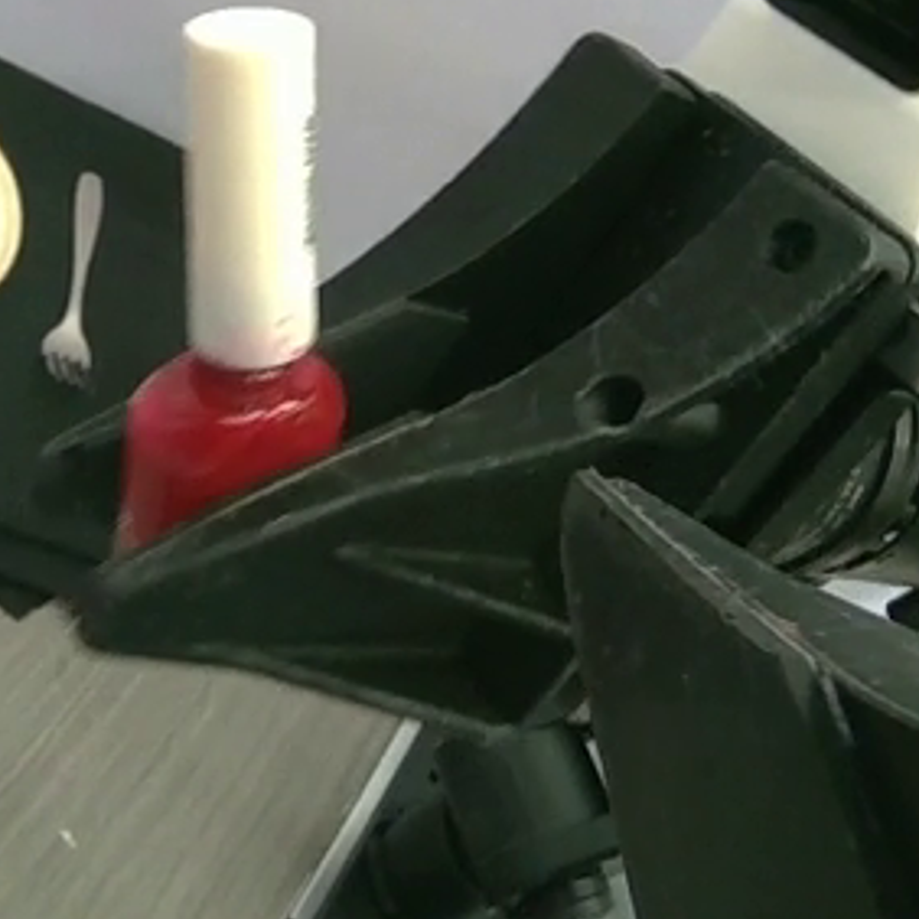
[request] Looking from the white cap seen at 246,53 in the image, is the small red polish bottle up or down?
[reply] Down
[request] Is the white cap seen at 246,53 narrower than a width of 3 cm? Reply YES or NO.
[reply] YES
